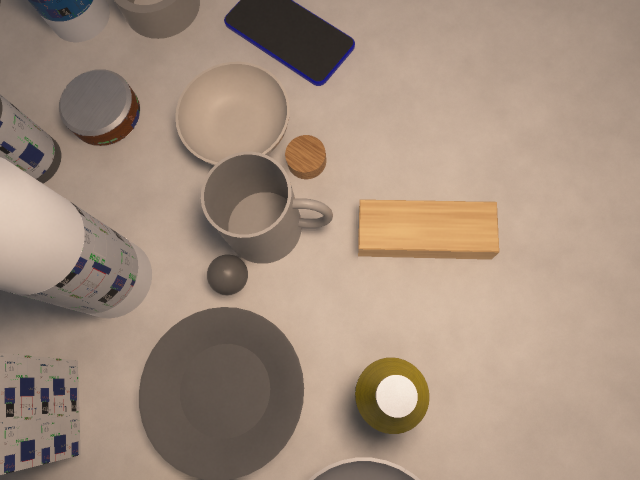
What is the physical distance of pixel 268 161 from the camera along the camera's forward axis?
51.0 cm

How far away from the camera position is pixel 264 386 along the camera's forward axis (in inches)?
21.60

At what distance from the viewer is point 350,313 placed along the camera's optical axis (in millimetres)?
567

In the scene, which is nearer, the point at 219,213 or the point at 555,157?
the point at 219,213

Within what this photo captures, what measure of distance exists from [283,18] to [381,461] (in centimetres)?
51.1

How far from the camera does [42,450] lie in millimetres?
481

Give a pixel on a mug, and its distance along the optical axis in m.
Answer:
(255,205), 0.601 m

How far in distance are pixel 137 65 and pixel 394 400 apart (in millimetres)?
511

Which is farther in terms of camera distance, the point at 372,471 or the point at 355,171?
the point at 355,171

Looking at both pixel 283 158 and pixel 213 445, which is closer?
pixel 213 445

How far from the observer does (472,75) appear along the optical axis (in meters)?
0.632

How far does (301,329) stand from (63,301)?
23.0 centimetres

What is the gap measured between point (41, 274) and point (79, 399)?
212 mm

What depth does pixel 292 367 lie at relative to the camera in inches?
21.19

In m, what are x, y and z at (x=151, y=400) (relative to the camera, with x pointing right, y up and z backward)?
(-0.169, -0.161, -0.539)

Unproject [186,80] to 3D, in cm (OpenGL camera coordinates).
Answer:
(-16.2, 19.4, -65.3)

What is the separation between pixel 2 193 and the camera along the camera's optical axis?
1.157ft

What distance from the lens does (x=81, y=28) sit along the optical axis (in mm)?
656

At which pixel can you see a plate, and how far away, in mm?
[221, 393], 549 mm
